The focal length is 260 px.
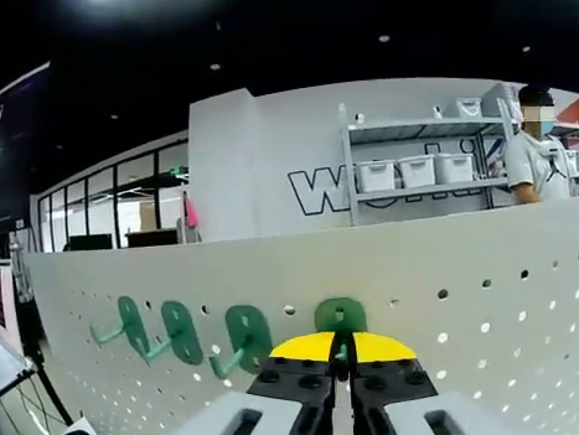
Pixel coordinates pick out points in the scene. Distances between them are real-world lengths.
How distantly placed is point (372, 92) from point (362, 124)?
32.64 inches

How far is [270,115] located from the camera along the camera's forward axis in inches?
107.05

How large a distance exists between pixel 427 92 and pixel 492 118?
0.859 m

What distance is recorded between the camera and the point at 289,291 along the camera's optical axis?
12.8cm

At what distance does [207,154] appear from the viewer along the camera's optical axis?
9.032 ft

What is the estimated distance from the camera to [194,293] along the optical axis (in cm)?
14.3

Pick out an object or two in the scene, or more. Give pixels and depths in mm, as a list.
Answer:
- white pegboard (508, 288): 98 mm
- green hook (340, 315): 120 mm

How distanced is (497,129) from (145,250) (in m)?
2.945

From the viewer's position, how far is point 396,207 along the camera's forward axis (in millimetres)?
2436

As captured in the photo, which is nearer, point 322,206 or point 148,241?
point 322,206

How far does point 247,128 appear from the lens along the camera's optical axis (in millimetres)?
2698

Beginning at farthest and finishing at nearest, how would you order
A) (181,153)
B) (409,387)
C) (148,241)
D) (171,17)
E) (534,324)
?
1. (181,153)
2. (148,241)
3. (171,17)
4. (534,324)
5. (409,387)

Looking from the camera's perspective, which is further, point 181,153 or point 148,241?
point 181,153

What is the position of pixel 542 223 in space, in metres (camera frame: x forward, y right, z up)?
(0.092, 0.133, -0.005)

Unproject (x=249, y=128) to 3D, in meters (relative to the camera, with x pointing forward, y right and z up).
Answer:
(2.716, -0.454, 0.954)

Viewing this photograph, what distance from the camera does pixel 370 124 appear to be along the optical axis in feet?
6.437

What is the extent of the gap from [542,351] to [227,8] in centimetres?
244.3

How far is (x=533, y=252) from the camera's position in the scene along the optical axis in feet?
0.307
